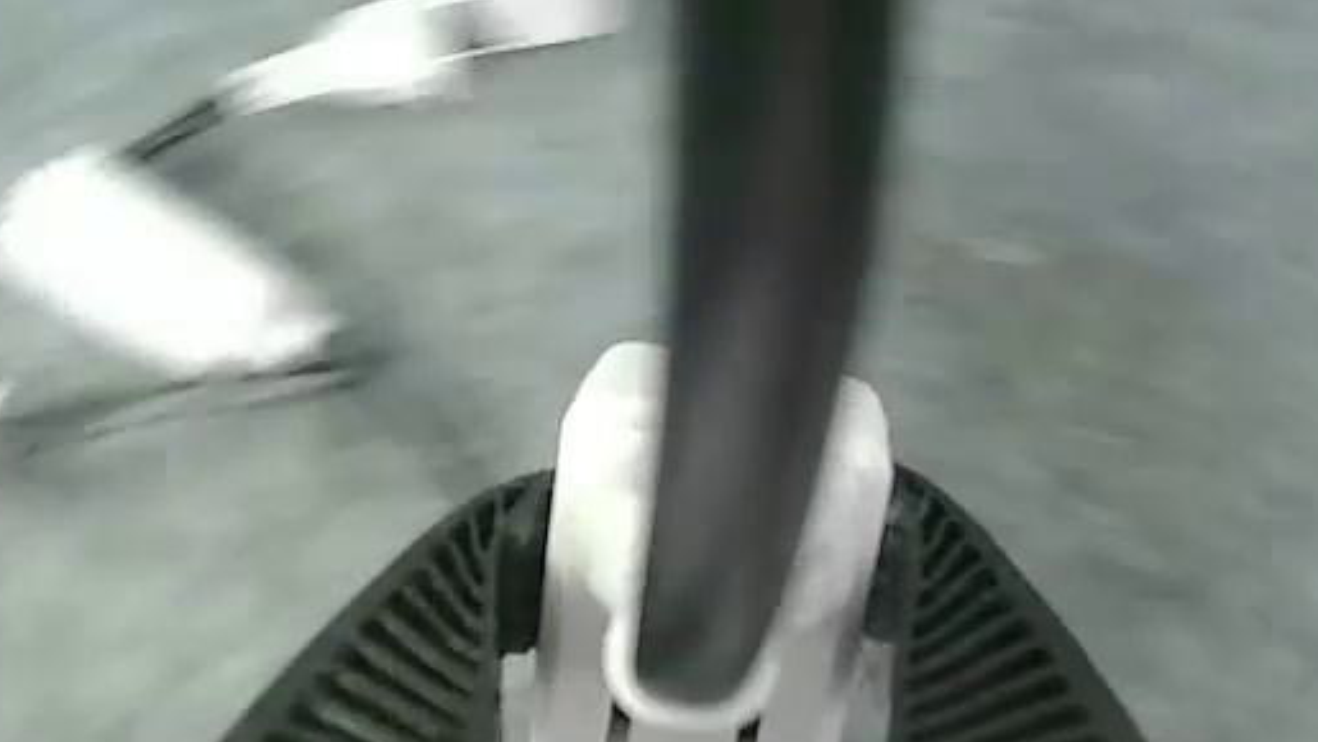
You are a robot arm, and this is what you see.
Test: the white plug at (93,241) width greater than 0.6 inches?
(1) No
(2) Yes
2
what is distance of the white plug at (93,241) to the camera
(1) 21.6 inches
(2) 14.3 inches
(3) 9.5 inches
3
From the image, estimate how long the white plug at (93,241) really is.
(1) 2.8 inches
(2) 6.1 inches
1
